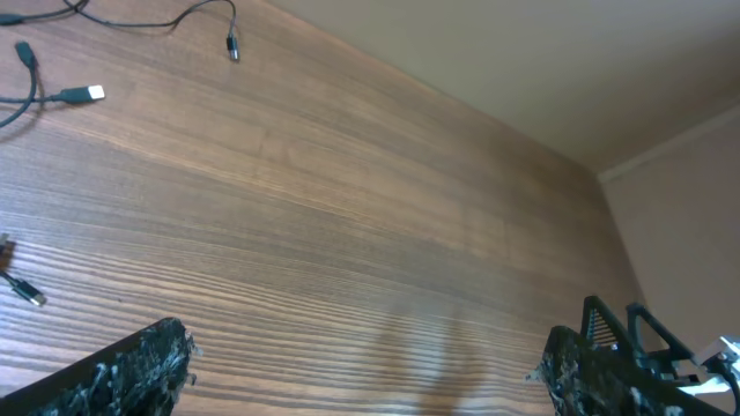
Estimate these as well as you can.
Input: I want the one farther from the camera, the surface at <441, 178> or the surface at <631, 272>.
(1) the surface at <631, 272>
(2) the surface at <441, 178>
Output: 1
Input: Give me the depth of the surface at <443, 37>.
(1) 3039 millimetres
(2) 345 millimetres
(3) 713 millimetres
(4) 1472 millimetres
Output: 3
Input: Between the surface at <331, 339> and the surface at <106, 359>, what's the distance?
(1) 393 millimetres
(2) 273 millimetres
Output: 1
Input: Compute the depth of the surface at <422, 109> in camera coordinates.
(1) 753 millimetres
(2) 427 millimetres
(3) 1327 millimetres
Output: 1
Input: what is distance of the surface at <106, 359> to the camera
(1) 43 millimetres
(2) 68 millimetres
Output: 2
